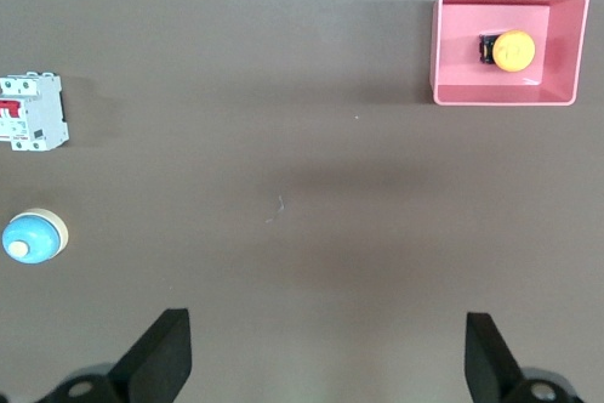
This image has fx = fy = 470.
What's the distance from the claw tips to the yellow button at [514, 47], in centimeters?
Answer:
35.9 cm.
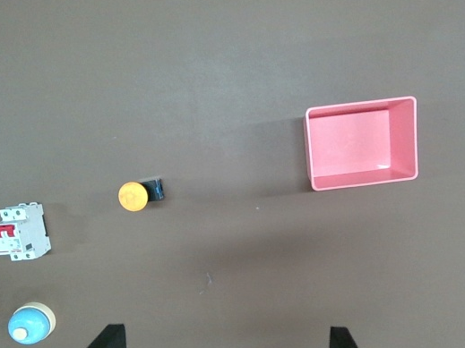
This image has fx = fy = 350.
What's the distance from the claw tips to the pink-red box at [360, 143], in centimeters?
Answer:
42.8 cm.
